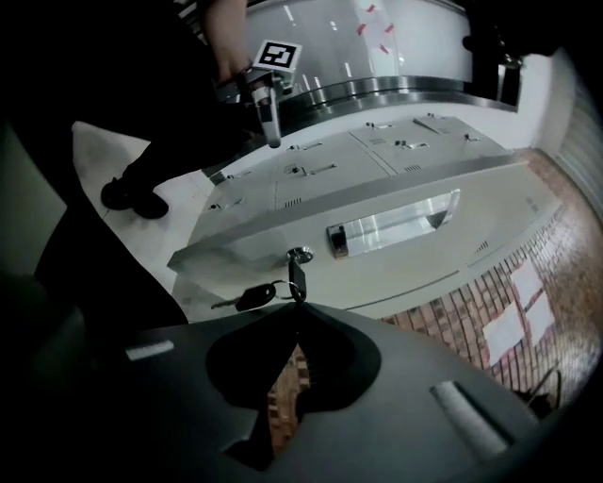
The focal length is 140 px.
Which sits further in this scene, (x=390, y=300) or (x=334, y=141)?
(x=334, y=141)

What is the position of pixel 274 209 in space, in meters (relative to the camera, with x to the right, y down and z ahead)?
(-0.098, -0.103, 0.500)

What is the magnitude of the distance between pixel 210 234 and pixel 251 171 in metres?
0.459

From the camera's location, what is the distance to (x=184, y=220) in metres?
0.622

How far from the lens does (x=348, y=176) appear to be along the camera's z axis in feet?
1.554

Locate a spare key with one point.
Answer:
(248,298)

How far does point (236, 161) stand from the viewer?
797 millimetres

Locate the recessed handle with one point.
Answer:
[390, 222]

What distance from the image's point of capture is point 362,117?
65.3cm

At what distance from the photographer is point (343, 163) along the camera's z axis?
0.529 m

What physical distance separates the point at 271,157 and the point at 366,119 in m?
0.632

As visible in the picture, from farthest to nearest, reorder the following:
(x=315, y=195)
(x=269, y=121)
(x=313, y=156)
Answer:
(x=313, y=156)
(x=315, y=195)
(x=269, y=121)

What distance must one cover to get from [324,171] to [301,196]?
0.160 metres

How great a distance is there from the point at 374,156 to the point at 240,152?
74.3 cm

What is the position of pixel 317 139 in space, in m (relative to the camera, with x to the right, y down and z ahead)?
(0.091, -0.598, 0.751)

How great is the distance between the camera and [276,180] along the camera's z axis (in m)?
0.615

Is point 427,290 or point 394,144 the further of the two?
point 394,144

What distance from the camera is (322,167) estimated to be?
1.838ft

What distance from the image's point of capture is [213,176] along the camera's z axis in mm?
841

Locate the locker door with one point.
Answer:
(415,260)
